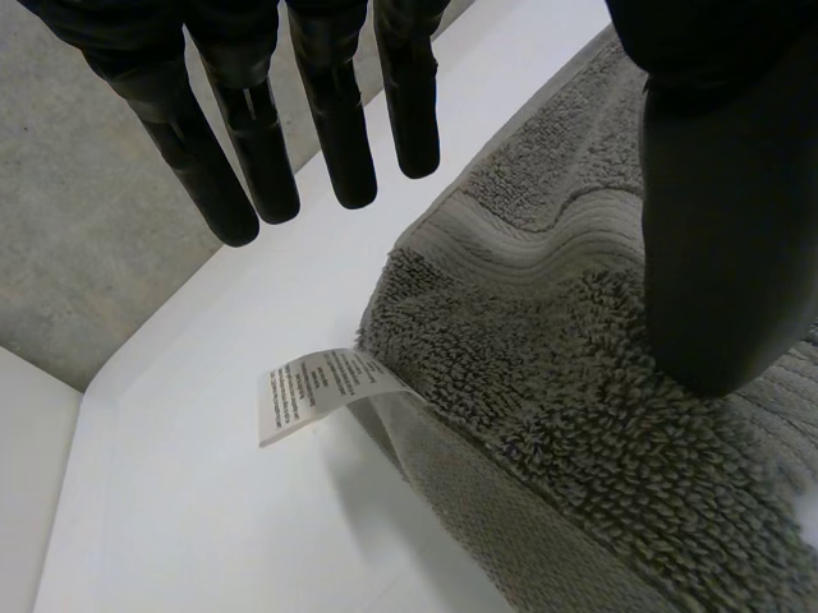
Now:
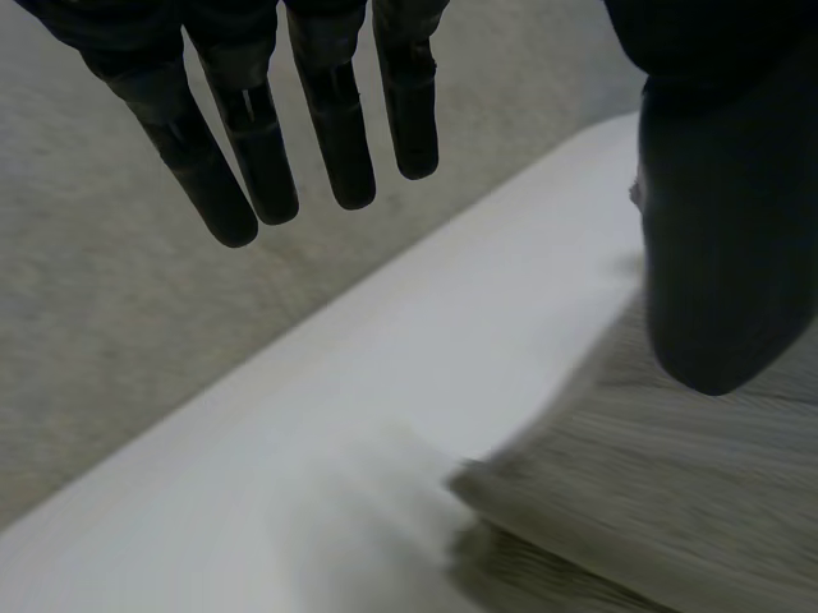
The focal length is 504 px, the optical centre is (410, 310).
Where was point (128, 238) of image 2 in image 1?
out of view
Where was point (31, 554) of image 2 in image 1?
[219, 284]
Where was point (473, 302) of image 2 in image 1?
out of view
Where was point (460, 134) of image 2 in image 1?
out of view
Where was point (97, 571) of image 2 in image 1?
[293, 265]
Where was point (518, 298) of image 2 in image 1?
out of view
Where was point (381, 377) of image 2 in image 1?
[522, 61]
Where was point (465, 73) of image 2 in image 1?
out of view
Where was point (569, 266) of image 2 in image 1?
out of view
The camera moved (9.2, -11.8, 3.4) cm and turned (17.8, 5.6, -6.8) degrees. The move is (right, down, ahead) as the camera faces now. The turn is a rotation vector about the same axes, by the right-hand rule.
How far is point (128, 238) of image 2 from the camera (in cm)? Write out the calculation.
In image 1: out of view, so can't triangulate
Depth by eye: about 57.3 cm
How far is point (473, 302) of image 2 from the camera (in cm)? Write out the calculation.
In image 1: out of view, so can't triangulate
Depth by eye: about 49.0 cm
